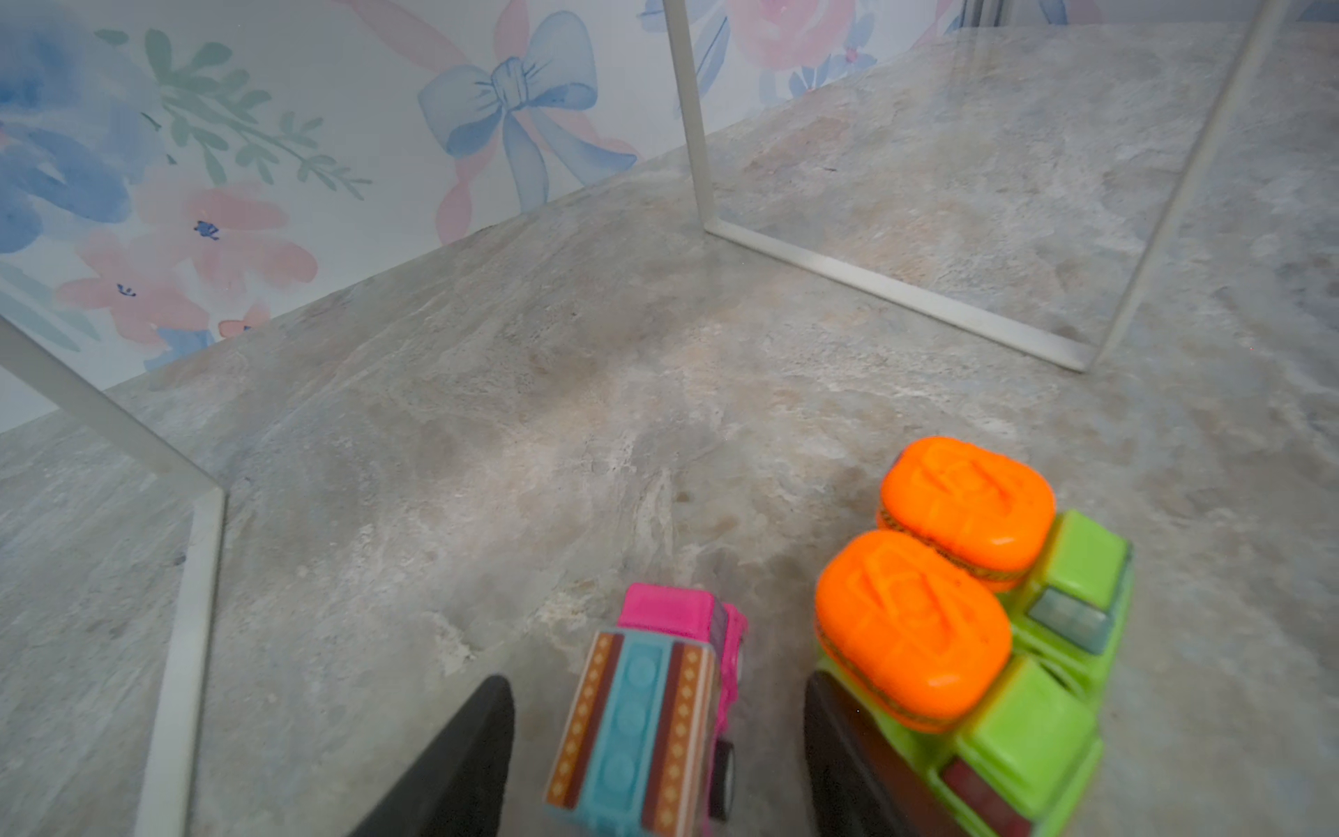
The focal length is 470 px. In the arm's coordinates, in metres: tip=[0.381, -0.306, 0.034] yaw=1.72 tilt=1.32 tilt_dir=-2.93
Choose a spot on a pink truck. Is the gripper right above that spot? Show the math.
Pink truck: pixel (637, 724)
Spot straight below the gripper: (654, 698)
Error right in the image ≈ -0.001 m
Error up in the image ≈ -0.008 m
Image right, in the arm's axes = (cos(yaw), sin(yaw)) = (cos(1.72), sin(1.72)) = (-0.149, 0.989)
Image up, in the arm's axes = (-sin(yaw), cos(yaw)) = (-0.989, -0.149)
Move = error right · image right + error up · image up = -0.001 · (-0.149, 0.989) + (-0.008) · (-0.989, -0.149) = (0.008, 0.000) m
New position = tip + move = (0.381, -0.306) + (0.008, 0.000) = (0.389, -0.306) m
Length of the move = √(0.008² + 0.000²) = 0.008 m
Lined up (within 0.02 m)? 0.008 < 0.02, so yes
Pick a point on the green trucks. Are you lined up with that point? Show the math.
Green trucks: pixel (1029, 637)
Spot straight below the gripper: (654, 698)
Error right in the image ≈ 0.074 m
Error up in the image ≈ 0.006 m
Image right, in the arm's axes = (cos(yaw), sin(yaw)) = (cos(1.72), sin(1.72)) = (-0.149, 0.989)
Image up, in the arm's axes = (-sin(yaw), cos(yaw)) = (-0.989, -0.149)
Move = error right · image right + error up · image up = 0.074 · (-0.149, 0.989) + 0.006 · (-0.989, -0.149) = (-0.017, 0.072) m
New position = tip + move = (0.381, -0.306) + (-0.017, 0.072) = (0.364, -0.234) m
Length of the move = √((-0.017)² + 0.072²) = 0.074 m
Lined up (within 0.02 m)? 0.074 ≥ 0.02, so no
